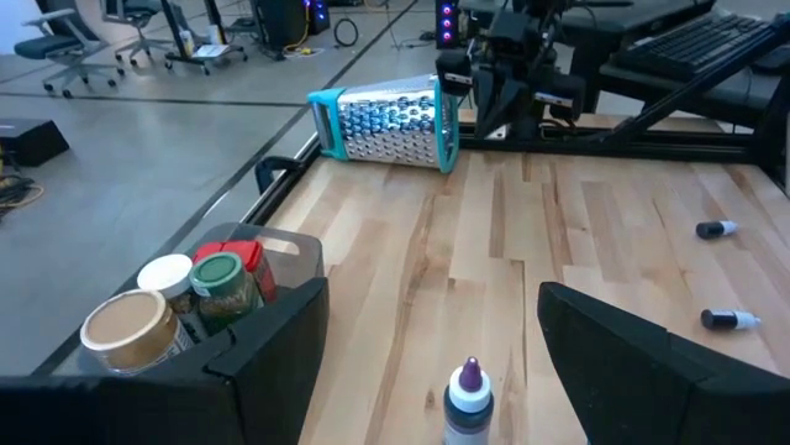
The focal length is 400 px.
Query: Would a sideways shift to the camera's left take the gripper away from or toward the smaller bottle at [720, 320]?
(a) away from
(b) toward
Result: (a)
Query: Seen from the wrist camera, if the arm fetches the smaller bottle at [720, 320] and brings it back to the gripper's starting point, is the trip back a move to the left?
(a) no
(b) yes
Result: (b)
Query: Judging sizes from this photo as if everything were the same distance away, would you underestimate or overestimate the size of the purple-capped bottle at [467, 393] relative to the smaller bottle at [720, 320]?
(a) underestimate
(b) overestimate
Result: (b)
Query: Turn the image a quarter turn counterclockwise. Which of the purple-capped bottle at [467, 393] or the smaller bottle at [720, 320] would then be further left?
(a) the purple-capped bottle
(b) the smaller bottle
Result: (b)
